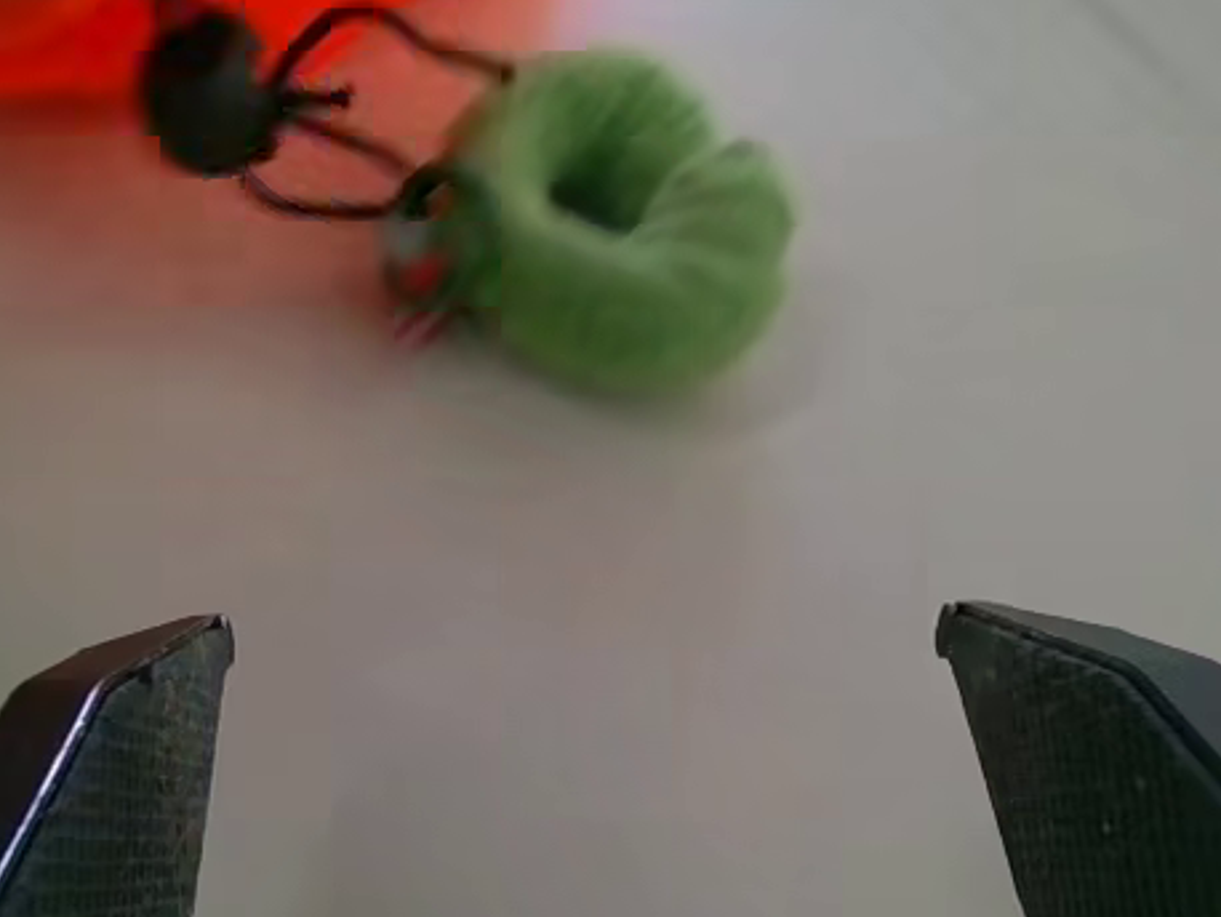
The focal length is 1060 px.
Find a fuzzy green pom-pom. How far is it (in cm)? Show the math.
Location: (622, 238)
Opposite edges: (472, 109), (748, 344)
Span in the image = sqrt((748 - 472)^2 + (344 - 109)^2) = 362 px
True span: about 6.0 cm
Distance = focal length * true span / span in the image = 1060 * 6.0 / 362 = 17.6 cm
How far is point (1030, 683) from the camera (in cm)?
8.6
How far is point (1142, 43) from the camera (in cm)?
27.2
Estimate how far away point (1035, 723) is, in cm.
8.4
